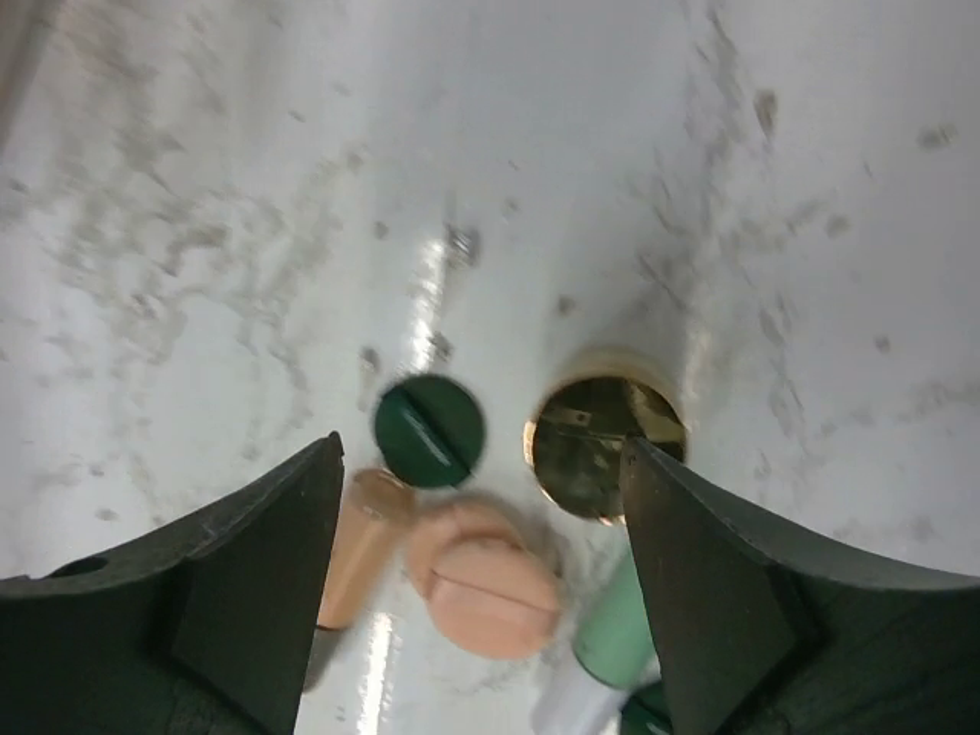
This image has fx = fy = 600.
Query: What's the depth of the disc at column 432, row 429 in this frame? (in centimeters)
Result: About 26.0 cm from the camera.
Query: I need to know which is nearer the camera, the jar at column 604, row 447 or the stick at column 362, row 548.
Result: The jar sits closer.
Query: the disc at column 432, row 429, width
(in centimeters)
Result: Probably around 5.0 cm.
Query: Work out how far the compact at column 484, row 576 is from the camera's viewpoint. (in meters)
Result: Looks like 0.252 m.
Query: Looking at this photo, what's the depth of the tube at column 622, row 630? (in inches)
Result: I'd say 9.6 in.
